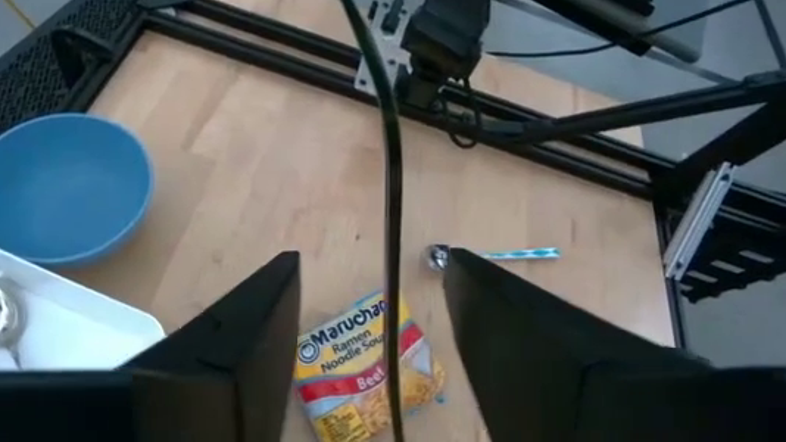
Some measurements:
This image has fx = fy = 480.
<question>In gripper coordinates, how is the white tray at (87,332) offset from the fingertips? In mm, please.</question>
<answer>left: 218 millimetres / down: 209 millimetres / forward: 246 millimetres</answer>
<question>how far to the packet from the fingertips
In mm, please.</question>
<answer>332 millimetres</answer>
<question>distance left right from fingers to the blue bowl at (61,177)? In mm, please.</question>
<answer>left: 270 millimetres</answer>
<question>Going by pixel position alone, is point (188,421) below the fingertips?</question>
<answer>yes</answer>
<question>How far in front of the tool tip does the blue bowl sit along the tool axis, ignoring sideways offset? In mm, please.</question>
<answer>341 millimetres</answer>
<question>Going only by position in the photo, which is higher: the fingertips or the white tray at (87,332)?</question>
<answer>the fingertips</answer>
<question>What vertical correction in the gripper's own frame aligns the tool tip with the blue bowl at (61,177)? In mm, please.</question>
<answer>down: 100 millimetres</answer>
